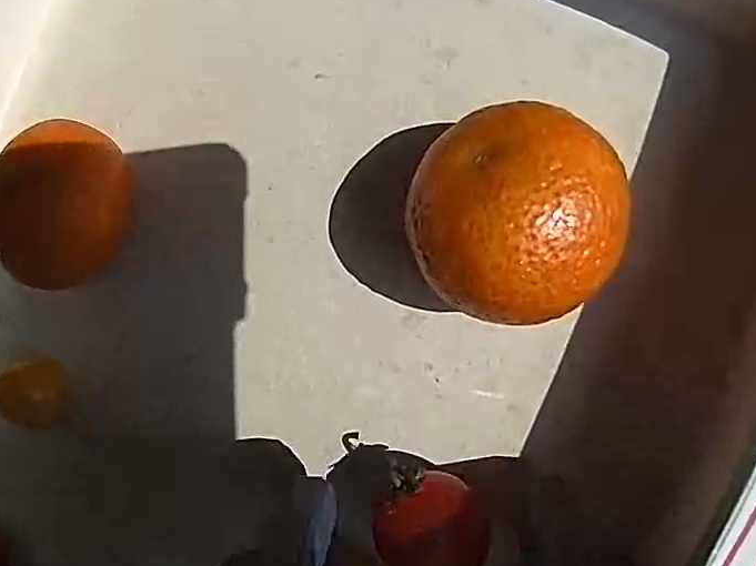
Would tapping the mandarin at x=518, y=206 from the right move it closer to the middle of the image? yes
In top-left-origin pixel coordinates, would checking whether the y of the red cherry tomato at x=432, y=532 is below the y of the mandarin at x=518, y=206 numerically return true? no
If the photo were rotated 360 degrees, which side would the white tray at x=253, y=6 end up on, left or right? left
